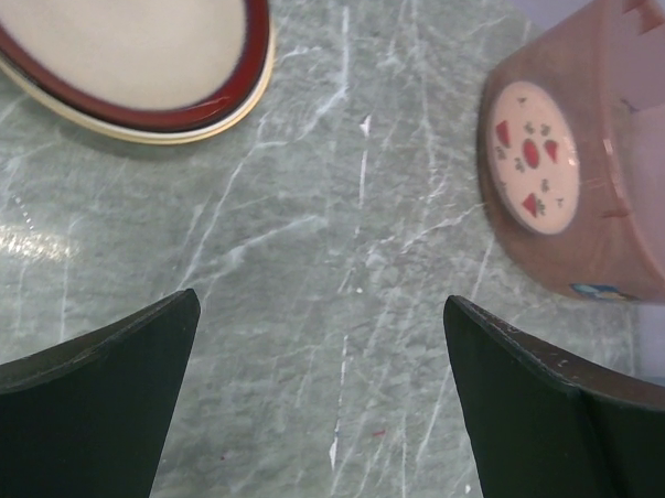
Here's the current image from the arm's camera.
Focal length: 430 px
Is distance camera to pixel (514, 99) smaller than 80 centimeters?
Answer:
Yep
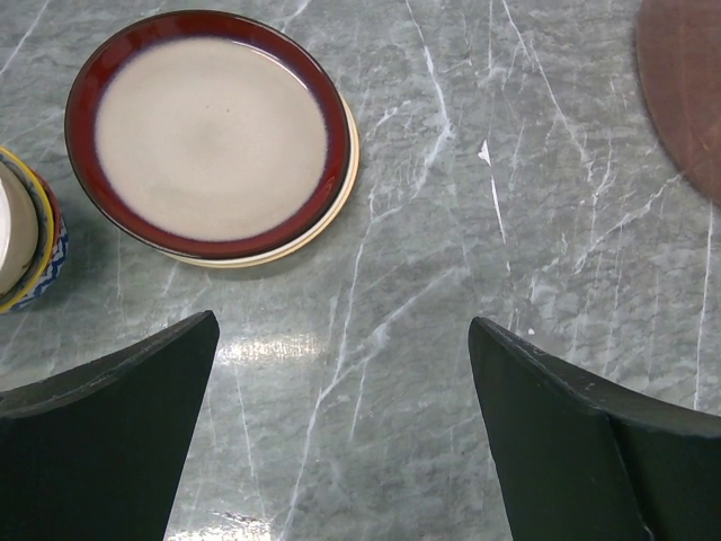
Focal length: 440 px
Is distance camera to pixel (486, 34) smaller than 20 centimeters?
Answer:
Nope
